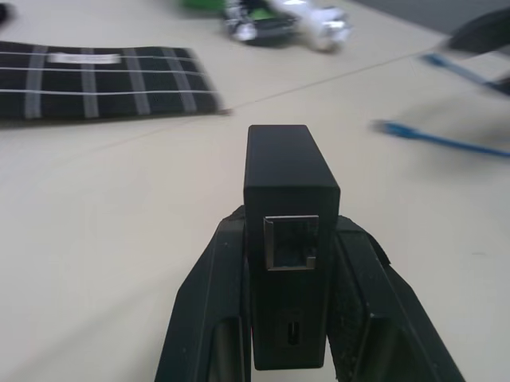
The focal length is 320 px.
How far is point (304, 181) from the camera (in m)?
0.07
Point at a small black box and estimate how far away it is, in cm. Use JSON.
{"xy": [288, 239], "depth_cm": 6.9}
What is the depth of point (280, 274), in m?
0.07
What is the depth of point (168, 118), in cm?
27.5
